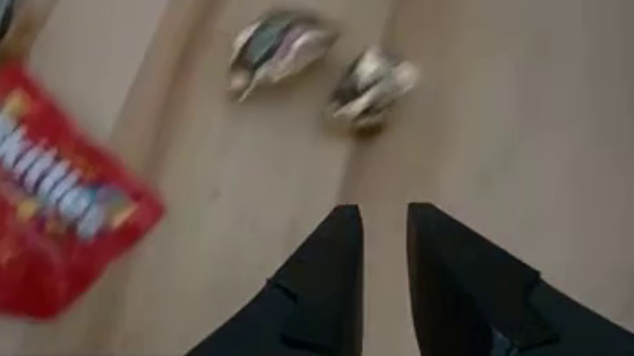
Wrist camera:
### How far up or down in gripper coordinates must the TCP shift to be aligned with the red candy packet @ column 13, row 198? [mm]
Down by 39 millimeters

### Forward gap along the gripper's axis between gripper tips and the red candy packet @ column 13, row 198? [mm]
About 91 millimeters

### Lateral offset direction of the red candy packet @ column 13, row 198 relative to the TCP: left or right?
Left

